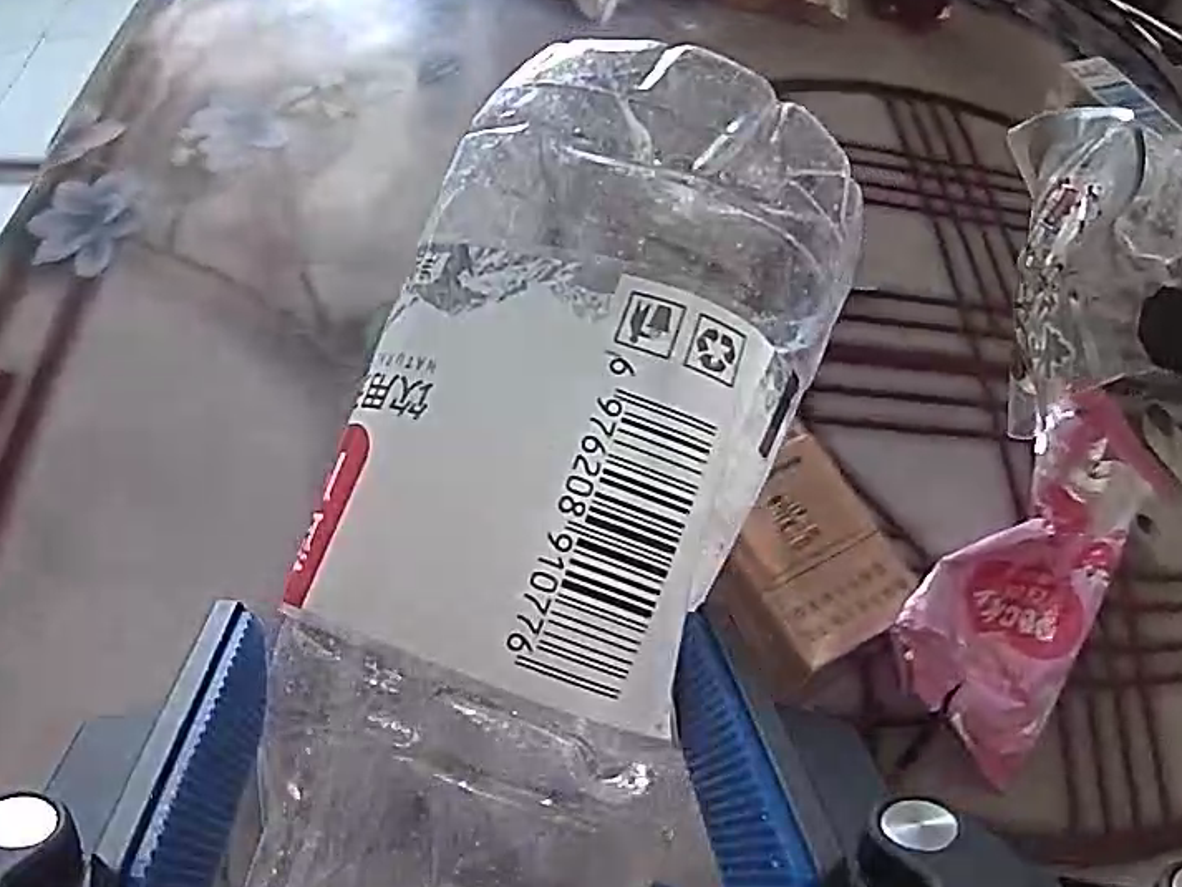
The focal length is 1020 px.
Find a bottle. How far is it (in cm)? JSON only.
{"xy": [612, 320], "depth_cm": 11.8}
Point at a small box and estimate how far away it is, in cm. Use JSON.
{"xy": [814, 582], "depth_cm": 31.4}
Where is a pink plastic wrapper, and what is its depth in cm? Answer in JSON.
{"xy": [988, 635], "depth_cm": 30.5}
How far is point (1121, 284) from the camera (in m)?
0.190
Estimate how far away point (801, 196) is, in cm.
12.4
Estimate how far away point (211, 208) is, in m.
0.441
